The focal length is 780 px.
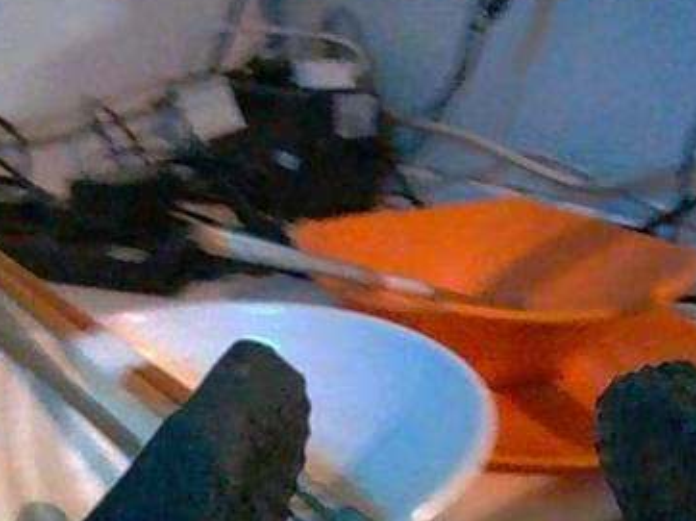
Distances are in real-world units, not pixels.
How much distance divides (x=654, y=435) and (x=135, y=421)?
0.18 m

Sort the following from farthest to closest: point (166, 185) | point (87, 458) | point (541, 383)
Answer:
point (166, 185) → point (541, 383) → point (87, 458)

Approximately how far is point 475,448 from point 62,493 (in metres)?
0.13

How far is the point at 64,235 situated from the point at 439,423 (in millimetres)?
378

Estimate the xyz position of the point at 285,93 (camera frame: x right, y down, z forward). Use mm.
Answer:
(-50, -134, 646)

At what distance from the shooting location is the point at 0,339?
25.3 cm

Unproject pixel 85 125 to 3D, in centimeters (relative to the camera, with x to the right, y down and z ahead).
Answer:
(-24.0, -12.2, 74.0)

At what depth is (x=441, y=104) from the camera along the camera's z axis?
63.8cm

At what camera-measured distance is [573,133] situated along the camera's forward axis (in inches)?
20.79

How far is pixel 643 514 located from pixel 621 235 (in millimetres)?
340

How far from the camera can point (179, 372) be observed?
265 millimetres

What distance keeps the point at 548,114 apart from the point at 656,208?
0.11 meters

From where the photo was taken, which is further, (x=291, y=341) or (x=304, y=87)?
(x=304, y=87)

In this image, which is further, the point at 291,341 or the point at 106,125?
the point at 106,125

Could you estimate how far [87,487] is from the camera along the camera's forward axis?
23.9 cm

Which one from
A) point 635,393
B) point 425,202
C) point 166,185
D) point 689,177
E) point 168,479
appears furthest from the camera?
point 425,202

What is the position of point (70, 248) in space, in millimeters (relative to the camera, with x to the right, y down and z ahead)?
(-180, -6, 518)

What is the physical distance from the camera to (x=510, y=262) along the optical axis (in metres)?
0.43

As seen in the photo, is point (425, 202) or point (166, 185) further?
point (425, 202)

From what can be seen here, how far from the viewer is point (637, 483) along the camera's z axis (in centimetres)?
8.8

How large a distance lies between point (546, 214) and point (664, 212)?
65 mm

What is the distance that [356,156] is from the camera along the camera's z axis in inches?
26.01

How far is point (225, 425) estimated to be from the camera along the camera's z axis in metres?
0.08
